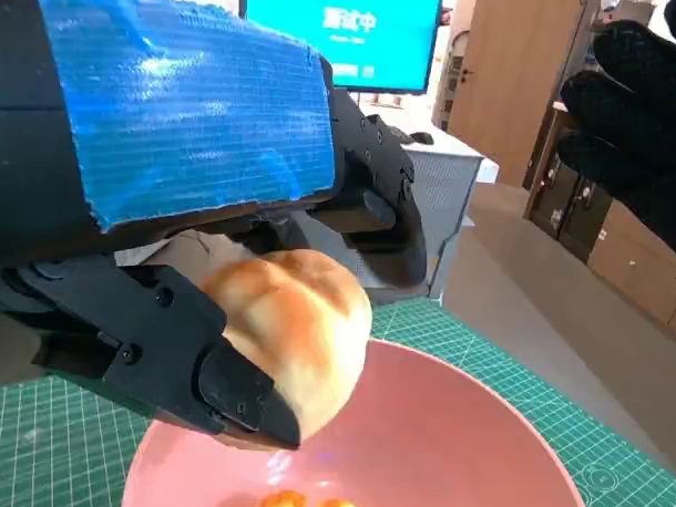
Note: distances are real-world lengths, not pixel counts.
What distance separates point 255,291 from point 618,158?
0.168 meters

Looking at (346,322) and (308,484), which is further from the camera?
(308,484)

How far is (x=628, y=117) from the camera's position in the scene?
17.8cm

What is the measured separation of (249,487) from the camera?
23.6 cm

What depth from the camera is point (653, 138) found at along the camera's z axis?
0.576 ft

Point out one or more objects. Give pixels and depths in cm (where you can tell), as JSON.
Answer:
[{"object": "bun", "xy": [295, 330], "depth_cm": 11.7}, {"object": "pink bowl", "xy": [449, 446]}]

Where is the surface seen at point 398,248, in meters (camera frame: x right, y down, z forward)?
(0.021, -0.002, 0.148)

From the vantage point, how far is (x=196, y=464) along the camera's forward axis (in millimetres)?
218

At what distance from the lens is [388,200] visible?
12.5cm

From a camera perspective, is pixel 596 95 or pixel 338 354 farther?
pixel 596 95

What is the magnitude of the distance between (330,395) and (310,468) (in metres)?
0.168

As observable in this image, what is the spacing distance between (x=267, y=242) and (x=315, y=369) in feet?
0.180

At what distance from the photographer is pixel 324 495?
9.93 inches

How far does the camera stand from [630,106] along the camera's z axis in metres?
0.177

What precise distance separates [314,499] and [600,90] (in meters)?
0.253

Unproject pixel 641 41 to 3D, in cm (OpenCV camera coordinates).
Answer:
(11.4, -8.0, 16.4)

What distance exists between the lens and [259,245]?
0.156 m

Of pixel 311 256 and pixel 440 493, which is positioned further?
pixel 440 493
